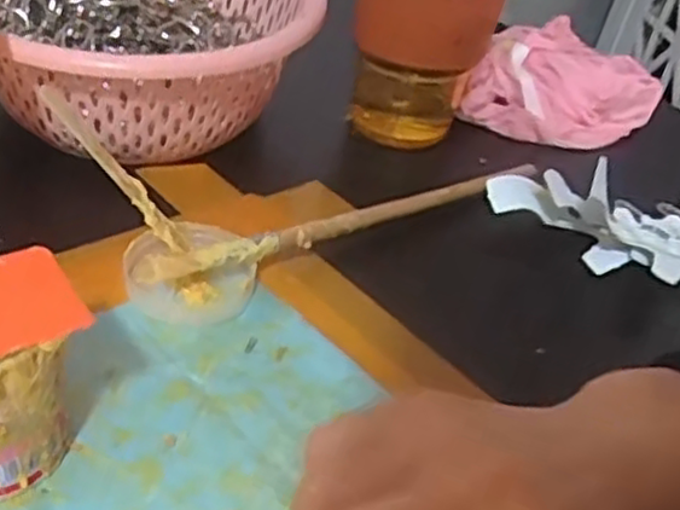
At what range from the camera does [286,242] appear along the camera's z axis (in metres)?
0.417

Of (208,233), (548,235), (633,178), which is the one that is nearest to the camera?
(208,233)

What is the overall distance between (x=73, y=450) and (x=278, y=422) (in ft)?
0.287

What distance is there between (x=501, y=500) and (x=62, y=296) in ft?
0.531

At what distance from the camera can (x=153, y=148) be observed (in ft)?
1.520

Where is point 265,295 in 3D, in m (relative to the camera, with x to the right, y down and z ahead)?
(-0.038, 0.021, 0.405)

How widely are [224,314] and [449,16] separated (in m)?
0.219

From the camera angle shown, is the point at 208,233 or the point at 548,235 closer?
the point at 208,233

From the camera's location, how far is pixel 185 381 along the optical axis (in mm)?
351

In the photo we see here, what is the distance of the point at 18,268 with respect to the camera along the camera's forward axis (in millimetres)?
284

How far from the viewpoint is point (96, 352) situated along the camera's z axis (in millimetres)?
359

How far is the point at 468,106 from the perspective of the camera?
565 millimetres

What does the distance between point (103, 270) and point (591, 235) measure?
0.271m

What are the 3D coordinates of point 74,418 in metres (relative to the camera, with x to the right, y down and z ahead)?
(-0.112, 0.069, 0.324)

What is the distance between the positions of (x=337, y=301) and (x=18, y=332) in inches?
7.42

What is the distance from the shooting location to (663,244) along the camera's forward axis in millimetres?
469

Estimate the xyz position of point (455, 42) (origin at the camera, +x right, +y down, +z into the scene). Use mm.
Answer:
(64, -119, 495)

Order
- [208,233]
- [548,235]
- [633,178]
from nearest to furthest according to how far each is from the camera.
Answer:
[208,233]
[548,235]
[633,178]

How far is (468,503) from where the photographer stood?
0.221 metres

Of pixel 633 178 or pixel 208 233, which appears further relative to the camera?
pixel 633 178

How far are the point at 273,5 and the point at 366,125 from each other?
0.329 feet

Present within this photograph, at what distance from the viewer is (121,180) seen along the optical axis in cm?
40.1
